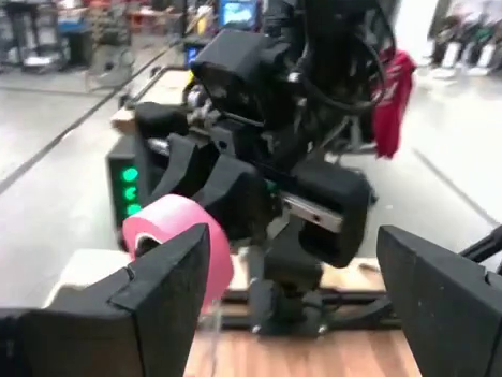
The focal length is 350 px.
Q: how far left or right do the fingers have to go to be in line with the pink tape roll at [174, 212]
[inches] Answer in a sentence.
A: For the fingers to line up with the pink tape roll at [174, 212], the hand should shift 2.3in to the left.
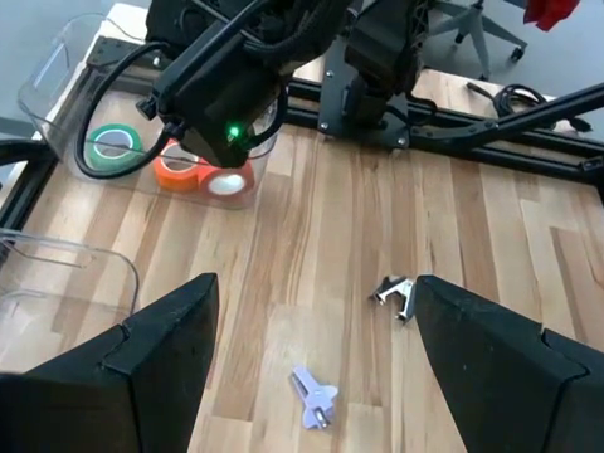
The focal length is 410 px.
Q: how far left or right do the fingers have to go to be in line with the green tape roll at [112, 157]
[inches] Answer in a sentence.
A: For the fingers to line up with the green tape roll at [112, 157], the hand should shift 8.1in to the left.
